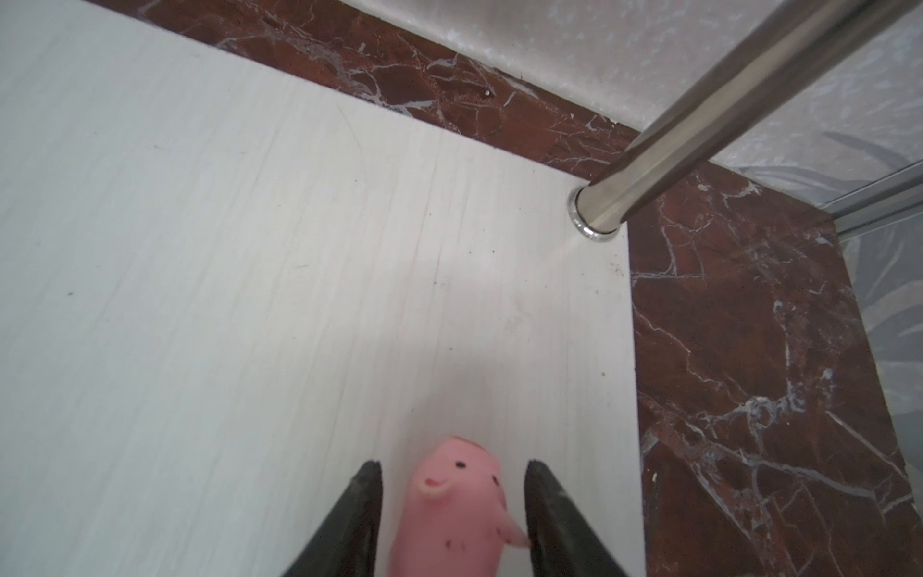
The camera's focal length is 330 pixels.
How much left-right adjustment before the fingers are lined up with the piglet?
0.003 meters to the right.
